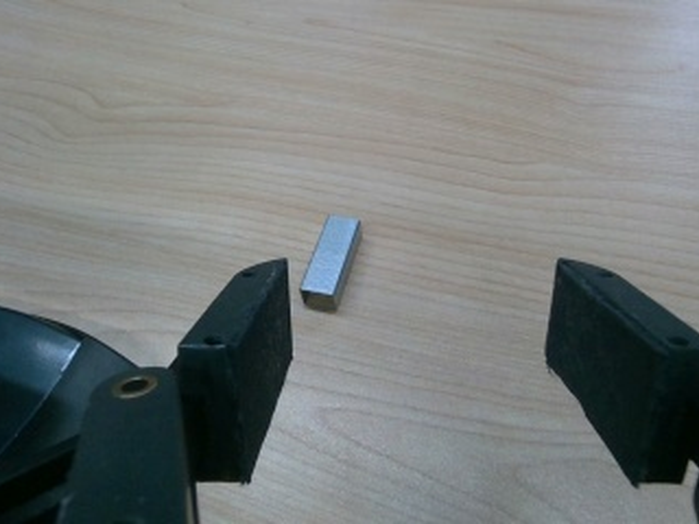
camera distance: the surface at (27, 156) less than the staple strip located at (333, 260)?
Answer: nope
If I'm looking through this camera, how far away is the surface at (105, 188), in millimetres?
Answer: 219 millimetres
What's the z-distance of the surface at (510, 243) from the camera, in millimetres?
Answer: 179 millimetres
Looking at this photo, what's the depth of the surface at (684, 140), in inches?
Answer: 8.0 inches
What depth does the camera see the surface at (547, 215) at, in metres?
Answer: 0.185 metres
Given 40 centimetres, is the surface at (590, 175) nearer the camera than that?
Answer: yep
